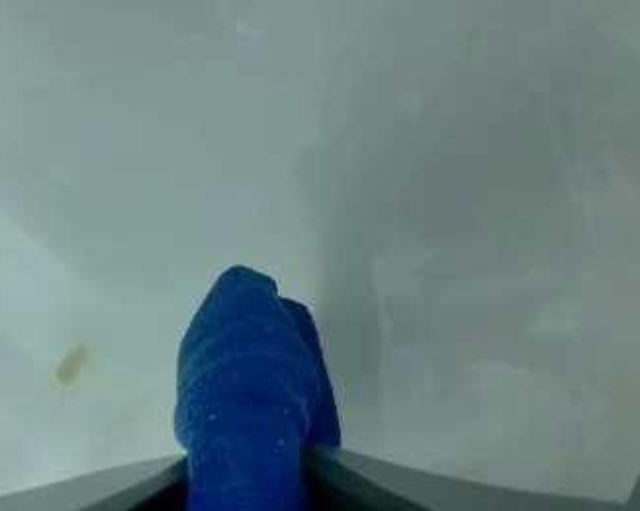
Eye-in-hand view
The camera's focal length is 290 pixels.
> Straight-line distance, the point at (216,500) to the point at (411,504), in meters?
0.047 meters
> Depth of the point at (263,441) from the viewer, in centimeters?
6.4 centimeters
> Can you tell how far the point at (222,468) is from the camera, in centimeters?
5.7 centimeters
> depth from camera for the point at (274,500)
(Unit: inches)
2.2 inches
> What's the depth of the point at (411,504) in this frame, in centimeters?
5.4 centimeters
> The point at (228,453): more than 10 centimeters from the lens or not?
no
